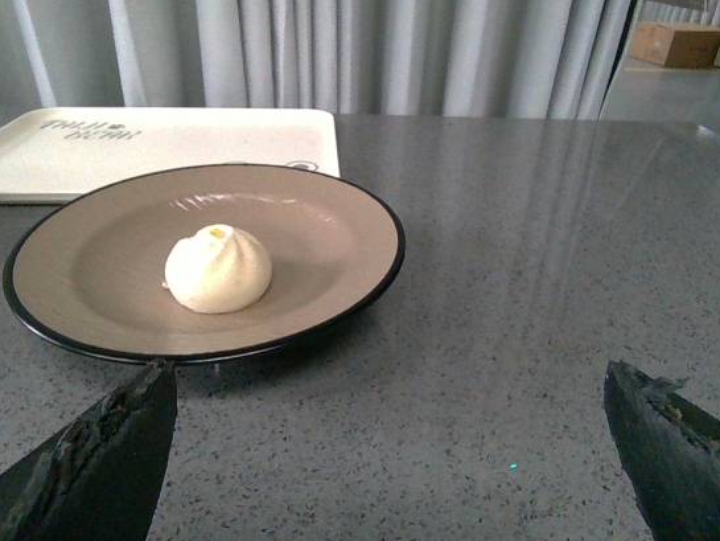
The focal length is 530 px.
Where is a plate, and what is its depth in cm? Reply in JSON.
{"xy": [324, 233], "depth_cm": 35.1}
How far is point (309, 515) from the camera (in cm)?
20.9
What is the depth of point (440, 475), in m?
0.226
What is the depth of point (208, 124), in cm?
65.9
